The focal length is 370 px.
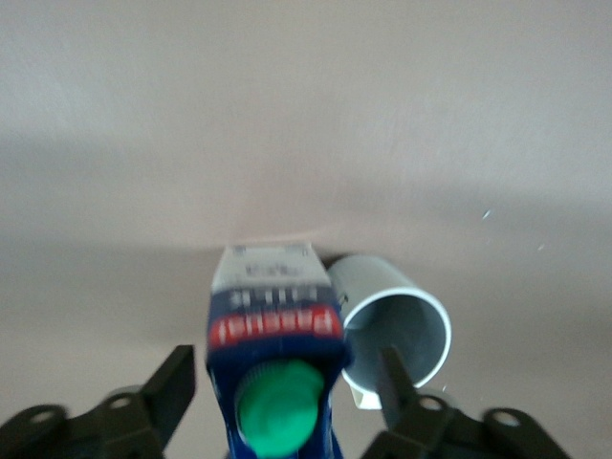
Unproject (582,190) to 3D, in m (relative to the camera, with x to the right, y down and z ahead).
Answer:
(0.261, -0.041, 0.350)

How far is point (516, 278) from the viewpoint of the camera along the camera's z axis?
36.2cm

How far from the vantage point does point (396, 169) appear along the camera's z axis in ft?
1.057

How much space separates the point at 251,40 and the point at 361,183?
143 mm

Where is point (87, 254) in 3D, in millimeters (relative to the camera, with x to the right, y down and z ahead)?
(-184, 18, 306)

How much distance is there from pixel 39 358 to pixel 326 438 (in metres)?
0.291

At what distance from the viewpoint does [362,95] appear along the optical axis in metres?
0.305

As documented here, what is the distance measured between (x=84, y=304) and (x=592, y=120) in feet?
1.573

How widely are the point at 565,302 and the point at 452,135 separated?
21.5 cm

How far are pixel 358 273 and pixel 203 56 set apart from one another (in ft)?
0.672

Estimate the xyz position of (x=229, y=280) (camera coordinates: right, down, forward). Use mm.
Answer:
(-50, 29, 231)

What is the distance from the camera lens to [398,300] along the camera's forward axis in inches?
12.54

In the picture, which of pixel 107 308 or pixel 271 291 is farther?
pixel 107 308

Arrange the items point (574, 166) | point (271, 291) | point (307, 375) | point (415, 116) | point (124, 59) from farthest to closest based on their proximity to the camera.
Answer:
point (574, 166) → point (415, 116) → point (124, 59) → point (271, 291) → point (307, 375)

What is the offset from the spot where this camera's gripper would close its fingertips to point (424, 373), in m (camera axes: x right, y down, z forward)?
(0.092, 0.037, 0.097)

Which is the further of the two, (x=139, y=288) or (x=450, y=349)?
(x=450, y=349)

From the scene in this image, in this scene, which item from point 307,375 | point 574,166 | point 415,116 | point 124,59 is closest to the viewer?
point 307,375

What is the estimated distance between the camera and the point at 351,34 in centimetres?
29.3

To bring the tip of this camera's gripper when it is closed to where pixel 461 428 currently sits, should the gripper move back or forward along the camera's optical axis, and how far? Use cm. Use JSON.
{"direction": "back", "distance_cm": 6.0}

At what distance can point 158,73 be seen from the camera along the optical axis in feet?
0.924

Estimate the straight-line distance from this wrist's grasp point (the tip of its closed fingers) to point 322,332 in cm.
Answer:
2.5

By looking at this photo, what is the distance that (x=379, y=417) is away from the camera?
379mm

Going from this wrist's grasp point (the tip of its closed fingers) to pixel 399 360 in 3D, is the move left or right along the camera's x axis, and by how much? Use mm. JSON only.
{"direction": "right", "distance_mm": 44}

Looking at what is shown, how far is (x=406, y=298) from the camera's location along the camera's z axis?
30.6 cm

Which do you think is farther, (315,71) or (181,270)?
(181,270)

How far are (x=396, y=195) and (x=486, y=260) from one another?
0.371 feet

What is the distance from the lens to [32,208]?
0.958 ft
